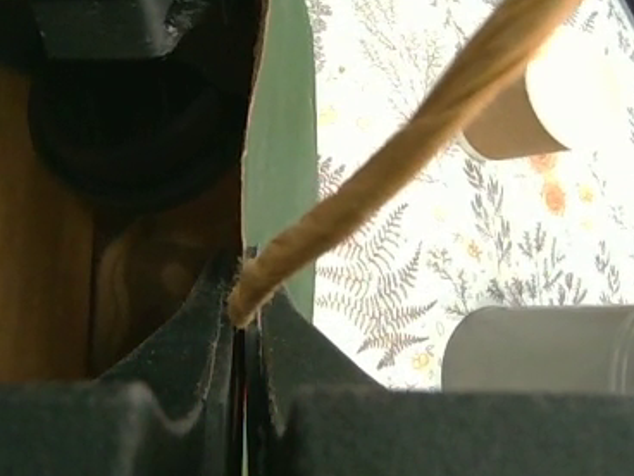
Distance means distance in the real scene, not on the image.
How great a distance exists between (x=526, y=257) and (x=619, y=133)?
0.171 m

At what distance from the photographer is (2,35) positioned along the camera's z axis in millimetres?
205

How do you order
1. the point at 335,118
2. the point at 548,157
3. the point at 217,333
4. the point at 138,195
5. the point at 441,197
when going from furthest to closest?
the point at 548,157
the point at 441,197
the point at 335,118
the point at 138,195
the point at 217,333

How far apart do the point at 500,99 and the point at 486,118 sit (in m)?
0.026

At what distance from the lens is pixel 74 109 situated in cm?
22.5

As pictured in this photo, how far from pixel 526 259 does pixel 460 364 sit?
0.115 meters

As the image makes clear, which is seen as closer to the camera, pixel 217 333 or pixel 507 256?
pixel 217 333

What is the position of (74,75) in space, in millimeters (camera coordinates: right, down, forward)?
(-84, -57, 226)

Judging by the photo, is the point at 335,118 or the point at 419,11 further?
the point at 419,11

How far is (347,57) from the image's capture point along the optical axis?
490mm

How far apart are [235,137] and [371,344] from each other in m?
0.274

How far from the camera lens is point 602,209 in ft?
1.976

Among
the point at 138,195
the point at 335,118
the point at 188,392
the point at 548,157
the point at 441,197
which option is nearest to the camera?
the point at 188,392

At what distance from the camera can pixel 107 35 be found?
0.385 feet

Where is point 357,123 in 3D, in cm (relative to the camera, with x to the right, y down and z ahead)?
(2.8, -8.2, 48.7)

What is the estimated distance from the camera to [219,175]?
0.752 ft

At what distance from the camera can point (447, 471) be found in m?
0.033

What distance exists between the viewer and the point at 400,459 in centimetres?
3.3

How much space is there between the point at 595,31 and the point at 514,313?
0.998ft

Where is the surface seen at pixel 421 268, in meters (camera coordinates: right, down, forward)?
(0.074, 0.021, 0.500)

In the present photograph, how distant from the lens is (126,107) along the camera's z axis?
0.726ft

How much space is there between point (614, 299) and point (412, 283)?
0.678 feet

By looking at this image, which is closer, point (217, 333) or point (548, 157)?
point (217, 333)
